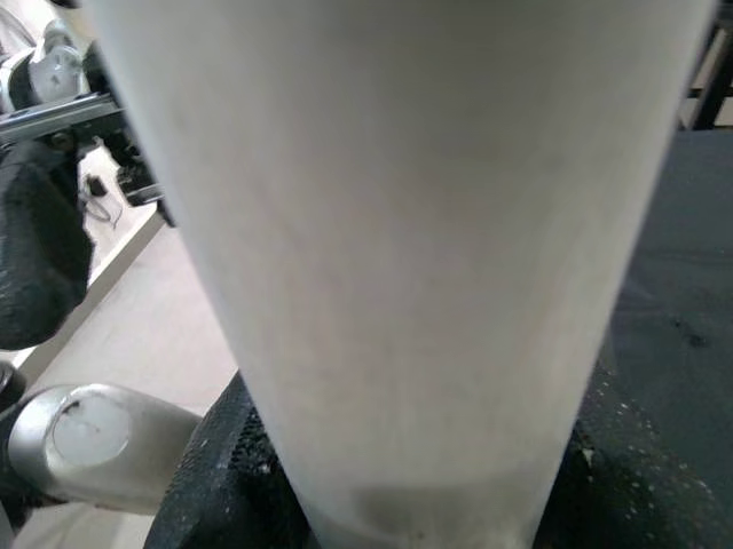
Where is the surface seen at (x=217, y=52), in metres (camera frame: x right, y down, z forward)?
(-0.011, -0.016, 0.034)

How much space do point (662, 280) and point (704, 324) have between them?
35 millimetres

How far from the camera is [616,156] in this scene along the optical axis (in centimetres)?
4.0

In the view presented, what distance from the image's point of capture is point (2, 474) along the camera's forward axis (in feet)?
0.971

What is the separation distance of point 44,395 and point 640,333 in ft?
1.254

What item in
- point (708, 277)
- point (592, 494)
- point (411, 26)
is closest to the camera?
point (411, 26)

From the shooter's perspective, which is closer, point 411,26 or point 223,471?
point 411,26

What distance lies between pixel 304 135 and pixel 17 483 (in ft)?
1.231

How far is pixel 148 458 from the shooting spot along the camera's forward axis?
1.141 ft

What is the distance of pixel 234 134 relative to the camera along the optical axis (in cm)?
3.8

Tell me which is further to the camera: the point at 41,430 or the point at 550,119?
the point at 41,430

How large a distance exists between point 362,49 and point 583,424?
0.179ft

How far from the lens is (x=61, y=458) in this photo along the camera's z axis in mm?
306

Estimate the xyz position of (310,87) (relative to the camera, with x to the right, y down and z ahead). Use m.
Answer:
(-0.004, -0.014, 0.035)

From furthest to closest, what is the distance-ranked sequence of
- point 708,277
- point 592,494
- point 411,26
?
point 708,277
point 592,494
point 411,26

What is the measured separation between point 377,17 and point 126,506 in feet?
1.335

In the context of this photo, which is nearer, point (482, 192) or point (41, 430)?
point (482, 192)

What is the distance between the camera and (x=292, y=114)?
36mm

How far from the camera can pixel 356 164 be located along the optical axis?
38mm

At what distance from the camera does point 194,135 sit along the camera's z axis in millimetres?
39

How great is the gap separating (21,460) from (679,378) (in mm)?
388

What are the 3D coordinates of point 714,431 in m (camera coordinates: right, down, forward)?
(0.150, 0.070, 0.200)

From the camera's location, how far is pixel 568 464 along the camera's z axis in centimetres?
6.1
